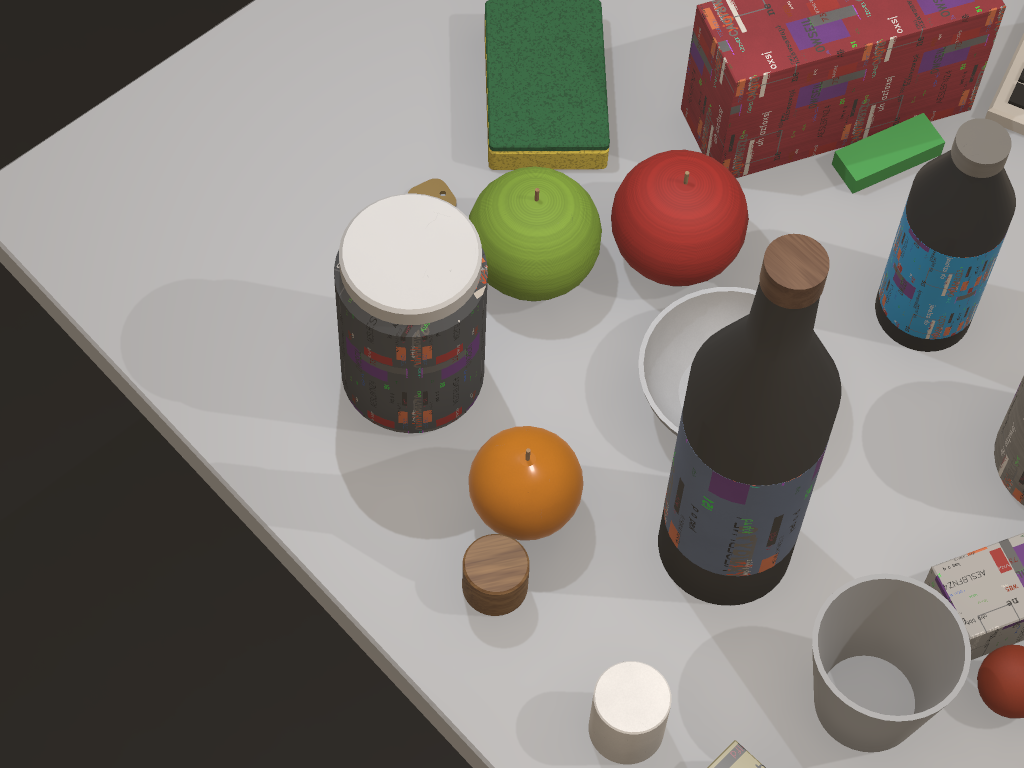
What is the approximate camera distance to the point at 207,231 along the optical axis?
4.591ft

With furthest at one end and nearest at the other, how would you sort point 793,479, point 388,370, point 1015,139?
1. point 1015,139
2. point 388,370
3. point 793,479

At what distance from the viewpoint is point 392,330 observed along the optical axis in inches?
48.51

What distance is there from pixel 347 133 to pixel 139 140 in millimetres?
129

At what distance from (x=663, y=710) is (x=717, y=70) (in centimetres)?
39.1

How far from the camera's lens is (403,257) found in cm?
123.3

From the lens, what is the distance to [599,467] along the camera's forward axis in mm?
1328

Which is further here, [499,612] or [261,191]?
[261,191]

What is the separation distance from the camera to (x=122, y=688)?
6.716 ft

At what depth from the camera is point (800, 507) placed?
1206mm

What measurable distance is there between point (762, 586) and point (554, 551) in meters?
0.119

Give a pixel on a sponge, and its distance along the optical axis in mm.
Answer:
(546, 84), 1427 mm

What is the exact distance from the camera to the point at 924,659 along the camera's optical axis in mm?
1242

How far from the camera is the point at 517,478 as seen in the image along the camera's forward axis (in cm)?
125.9

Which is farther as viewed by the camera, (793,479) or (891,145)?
(891,145)

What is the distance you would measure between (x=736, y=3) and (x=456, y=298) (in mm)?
279

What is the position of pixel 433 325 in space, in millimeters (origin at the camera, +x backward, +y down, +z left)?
(-1233, -31, 42)

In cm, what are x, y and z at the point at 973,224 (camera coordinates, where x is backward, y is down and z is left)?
(-125.9, -8.7, -25.3)

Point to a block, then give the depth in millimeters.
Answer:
[888,153], 1424 millimeters
